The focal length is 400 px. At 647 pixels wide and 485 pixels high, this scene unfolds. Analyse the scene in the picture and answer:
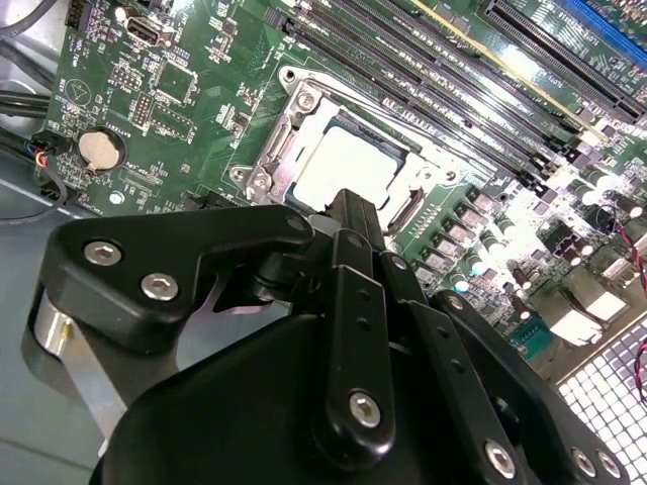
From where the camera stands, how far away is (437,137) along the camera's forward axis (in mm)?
197

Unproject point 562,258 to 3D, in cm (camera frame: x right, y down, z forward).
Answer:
(13.9, 1.1, 23.0)

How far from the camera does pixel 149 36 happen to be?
0.554 ft

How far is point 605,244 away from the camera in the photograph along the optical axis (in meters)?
0.223

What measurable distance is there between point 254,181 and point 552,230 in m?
0.166

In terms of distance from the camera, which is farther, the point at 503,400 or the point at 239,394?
the point at 503,400

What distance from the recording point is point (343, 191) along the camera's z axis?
0.533 ft

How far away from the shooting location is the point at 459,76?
182 millimetres

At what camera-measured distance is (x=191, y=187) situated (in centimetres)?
21.5

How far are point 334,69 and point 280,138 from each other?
0.041 metres

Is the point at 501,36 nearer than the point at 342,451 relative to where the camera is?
No

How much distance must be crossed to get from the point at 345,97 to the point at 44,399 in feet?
0.564

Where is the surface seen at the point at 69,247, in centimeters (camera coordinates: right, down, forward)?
(-4.5, 0.1, 7.1)

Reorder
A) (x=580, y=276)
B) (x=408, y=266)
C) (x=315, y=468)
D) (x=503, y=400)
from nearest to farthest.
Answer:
(x=315, y=468) → (x=503, y=400) → (x=408, y=266) → (x=580, y=276)

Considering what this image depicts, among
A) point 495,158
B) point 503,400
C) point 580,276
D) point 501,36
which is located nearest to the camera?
point 503,400

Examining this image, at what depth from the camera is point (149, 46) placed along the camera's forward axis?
182 mm

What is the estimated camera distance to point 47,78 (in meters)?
0.204

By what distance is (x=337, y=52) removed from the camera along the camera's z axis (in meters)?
0.179

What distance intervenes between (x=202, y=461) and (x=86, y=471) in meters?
0.110

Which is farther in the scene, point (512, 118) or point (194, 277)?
point (512, 118)

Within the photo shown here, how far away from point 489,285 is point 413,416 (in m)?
0.183

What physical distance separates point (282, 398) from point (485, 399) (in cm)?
4.2

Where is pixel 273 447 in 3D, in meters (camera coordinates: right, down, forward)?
(-0.007, 0.032, 0.060)
